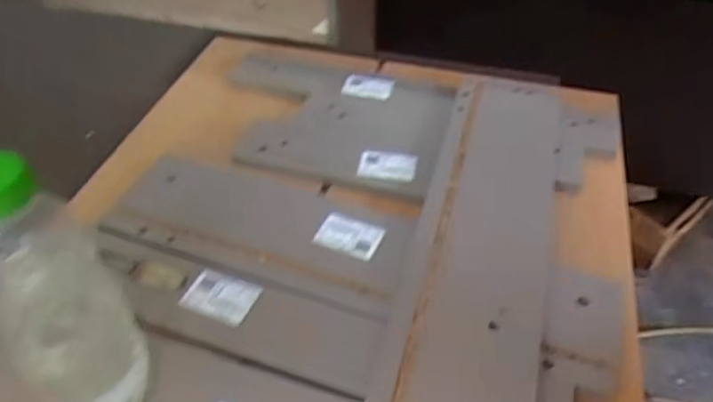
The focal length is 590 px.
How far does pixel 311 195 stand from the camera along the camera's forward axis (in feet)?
2.040

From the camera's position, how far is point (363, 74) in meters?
0.771

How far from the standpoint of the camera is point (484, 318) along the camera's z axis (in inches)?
19.57

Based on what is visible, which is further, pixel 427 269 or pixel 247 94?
pixel 247 94

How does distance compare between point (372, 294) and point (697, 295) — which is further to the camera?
point (697, 295)

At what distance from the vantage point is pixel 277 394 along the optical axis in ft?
1.508

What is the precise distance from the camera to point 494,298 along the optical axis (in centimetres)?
51.0

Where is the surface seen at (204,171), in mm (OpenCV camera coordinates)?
(-163, -32, 635)

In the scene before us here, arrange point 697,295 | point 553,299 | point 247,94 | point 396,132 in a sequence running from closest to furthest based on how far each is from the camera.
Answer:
point 553,299
point 396,132
point 247,94
point 697,295

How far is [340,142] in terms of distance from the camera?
2.230ft

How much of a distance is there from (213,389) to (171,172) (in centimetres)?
25.8

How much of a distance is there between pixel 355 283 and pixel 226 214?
0.484ft

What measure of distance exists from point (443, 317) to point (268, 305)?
0.492ft

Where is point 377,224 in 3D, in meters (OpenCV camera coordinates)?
(0.021, 0.023, 0.586)

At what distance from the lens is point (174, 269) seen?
0.542 meters

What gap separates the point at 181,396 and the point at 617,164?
0.508m

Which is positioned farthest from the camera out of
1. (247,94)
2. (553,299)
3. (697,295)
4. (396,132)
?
(697,295)

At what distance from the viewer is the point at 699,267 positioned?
1.375 metres

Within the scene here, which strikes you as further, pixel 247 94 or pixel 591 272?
pixel 247 94

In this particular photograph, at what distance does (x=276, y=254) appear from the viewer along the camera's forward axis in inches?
21.35

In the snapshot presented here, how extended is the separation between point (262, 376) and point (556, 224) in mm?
317

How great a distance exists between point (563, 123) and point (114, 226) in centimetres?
51.8

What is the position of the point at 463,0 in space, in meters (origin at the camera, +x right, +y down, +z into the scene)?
(0.150, -0.280, 0.830)
